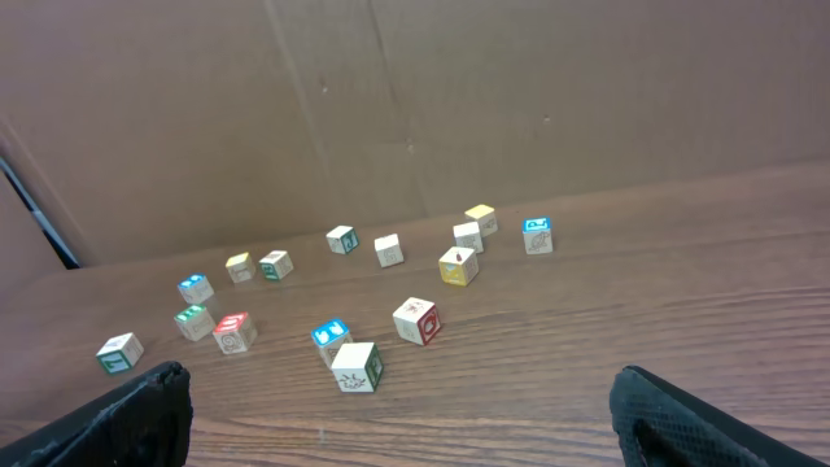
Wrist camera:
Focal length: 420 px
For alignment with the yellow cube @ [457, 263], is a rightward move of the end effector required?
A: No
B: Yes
B
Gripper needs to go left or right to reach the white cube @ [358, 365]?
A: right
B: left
B
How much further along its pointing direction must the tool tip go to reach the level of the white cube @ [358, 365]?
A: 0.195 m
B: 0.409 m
A
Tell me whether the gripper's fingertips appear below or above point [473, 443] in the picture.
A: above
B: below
A
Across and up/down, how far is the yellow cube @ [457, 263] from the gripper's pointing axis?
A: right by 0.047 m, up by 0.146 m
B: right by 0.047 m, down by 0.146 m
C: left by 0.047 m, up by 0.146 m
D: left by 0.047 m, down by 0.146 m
B
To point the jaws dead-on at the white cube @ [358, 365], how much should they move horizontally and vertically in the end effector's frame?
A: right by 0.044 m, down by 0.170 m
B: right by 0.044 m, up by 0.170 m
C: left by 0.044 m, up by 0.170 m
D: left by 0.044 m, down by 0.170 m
D
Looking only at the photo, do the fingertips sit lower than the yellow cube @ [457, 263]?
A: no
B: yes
B
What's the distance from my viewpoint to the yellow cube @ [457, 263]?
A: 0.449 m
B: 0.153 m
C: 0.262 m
A
